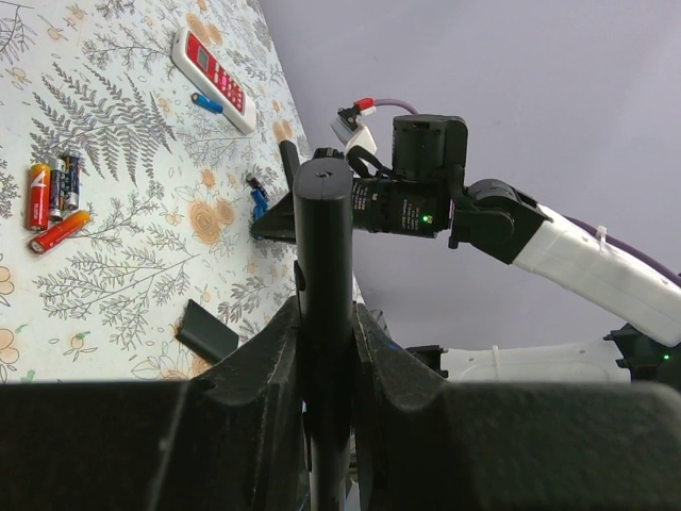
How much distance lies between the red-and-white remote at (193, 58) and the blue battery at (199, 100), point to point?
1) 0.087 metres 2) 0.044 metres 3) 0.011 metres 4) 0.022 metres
2
